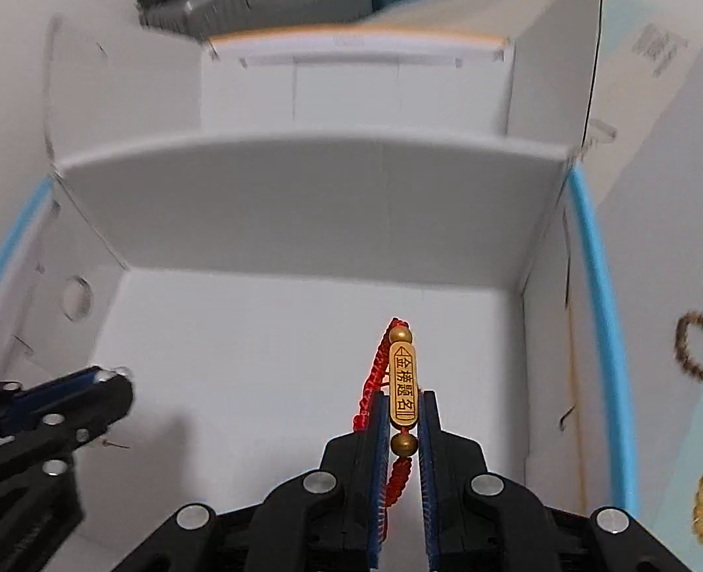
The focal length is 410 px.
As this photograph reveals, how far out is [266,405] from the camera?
243mm

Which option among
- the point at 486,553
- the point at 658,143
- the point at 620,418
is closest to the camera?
the point at 486,553

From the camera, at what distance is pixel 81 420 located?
11.7cm

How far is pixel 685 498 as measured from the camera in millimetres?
162

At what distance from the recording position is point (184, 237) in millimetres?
276

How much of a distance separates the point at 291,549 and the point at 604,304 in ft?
0.427

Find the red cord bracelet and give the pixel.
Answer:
[401,384]

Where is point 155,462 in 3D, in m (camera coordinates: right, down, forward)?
(-0.134, 0.113, 0.228)

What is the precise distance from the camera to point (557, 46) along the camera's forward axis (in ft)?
0.660

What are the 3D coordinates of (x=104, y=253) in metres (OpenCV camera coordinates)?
(-0.209, -0.029, 0.296)

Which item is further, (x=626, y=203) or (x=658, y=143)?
(x=658, y=143)

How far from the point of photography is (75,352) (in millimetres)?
263

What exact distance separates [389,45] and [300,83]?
0.101 m

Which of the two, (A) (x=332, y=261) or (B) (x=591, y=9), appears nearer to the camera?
(B) (x=591, y=9)

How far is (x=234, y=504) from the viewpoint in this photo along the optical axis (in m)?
0.209

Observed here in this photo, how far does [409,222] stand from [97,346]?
0.266 m

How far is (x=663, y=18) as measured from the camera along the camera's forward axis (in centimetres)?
61.2

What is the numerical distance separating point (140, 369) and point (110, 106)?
216 mm
